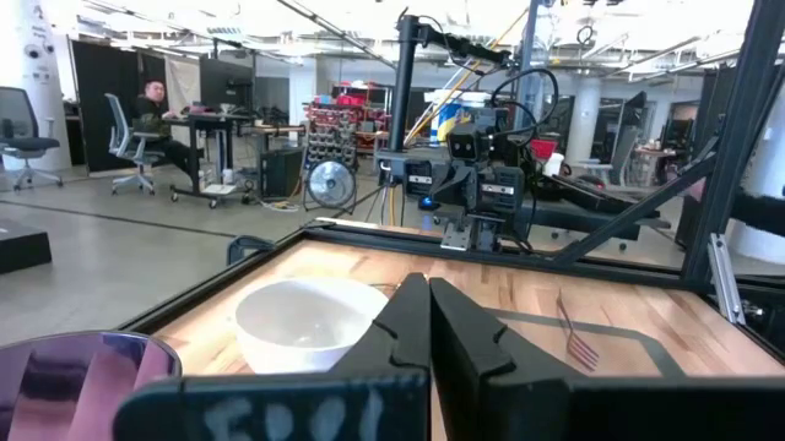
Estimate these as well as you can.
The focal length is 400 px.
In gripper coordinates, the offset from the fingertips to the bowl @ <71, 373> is 14.6 centimetres left, 5.9 centimetres down and 3.6 centimetres forward.
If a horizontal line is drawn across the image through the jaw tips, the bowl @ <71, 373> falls below it.
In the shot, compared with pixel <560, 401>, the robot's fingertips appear higher.
